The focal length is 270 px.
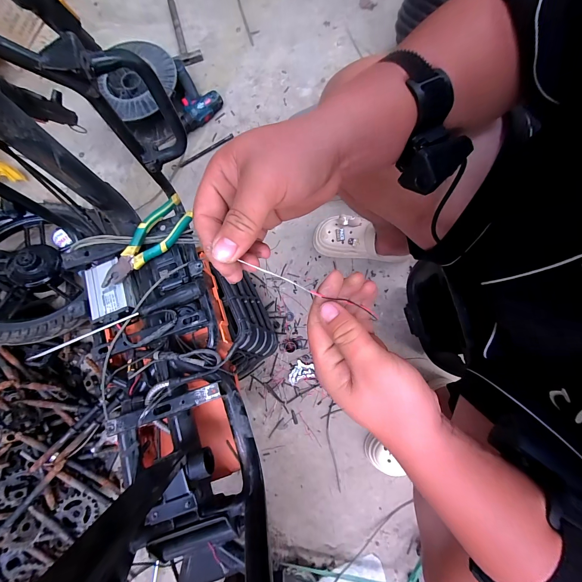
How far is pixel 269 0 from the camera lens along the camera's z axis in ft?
3.200

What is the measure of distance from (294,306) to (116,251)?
431 millimetres

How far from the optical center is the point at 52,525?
632 mm

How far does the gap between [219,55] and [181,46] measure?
16.5 cm

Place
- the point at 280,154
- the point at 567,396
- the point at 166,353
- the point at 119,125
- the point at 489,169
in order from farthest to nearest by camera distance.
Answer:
1. the point at 166,353
2. the point at 119,125
3. the point at 489,169
4. the point at 567,396
5. the point at 280,154

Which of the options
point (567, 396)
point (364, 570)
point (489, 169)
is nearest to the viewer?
point (567, 396)

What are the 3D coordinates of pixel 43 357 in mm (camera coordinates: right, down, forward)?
(-639, 173, 707)

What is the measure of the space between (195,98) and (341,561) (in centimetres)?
128.5

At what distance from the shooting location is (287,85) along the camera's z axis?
35.49 inches

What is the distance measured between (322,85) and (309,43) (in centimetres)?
17.4

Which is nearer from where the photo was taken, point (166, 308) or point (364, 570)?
point (166, 308)

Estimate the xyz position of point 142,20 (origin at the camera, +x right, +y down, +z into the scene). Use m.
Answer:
(-0.521, -0.948, 0.963)

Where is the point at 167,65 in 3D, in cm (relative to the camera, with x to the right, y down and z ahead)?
(-35.8, -65.4, 79.6)

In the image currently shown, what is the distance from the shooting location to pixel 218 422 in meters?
0.506

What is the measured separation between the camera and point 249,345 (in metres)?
0.562

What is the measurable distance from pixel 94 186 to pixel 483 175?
541 millimetres

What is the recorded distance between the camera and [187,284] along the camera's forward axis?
462mm

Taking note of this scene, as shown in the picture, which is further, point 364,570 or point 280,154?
point 364,570

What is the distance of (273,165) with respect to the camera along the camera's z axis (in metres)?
0.166

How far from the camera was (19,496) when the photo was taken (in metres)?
0.624

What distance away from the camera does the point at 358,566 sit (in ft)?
1.991

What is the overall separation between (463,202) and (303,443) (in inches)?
24.52

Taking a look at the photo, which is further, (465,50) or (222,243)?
(465,50)
